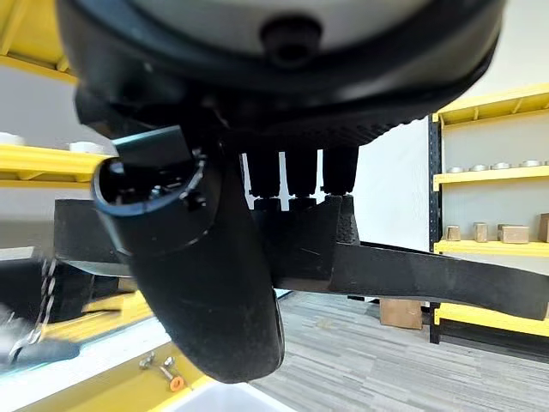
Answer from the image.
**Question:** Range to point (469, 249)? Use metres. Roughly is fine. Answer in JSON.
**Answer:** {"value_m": 1.27}

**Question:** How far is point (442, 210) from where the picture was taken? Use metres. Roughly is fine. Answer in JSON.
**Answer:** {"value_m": 1.46}

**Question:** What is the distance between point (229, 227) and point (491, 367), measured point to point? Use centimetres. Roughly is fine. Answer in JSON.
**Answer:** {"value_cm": 172}

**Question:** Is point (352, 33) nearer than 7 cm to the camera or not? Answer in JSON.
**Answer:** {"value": true}

